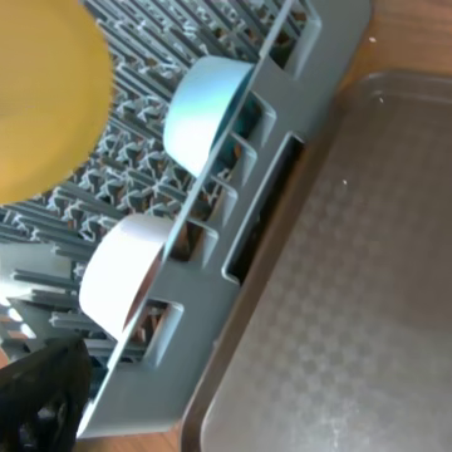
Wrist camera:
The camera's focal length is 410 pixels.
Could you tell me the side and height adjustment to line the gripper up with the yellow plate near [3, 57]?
About 177mm to the left and 62mm up.
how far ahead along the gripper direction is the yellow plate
Roughly 199mm ahead of the tips.
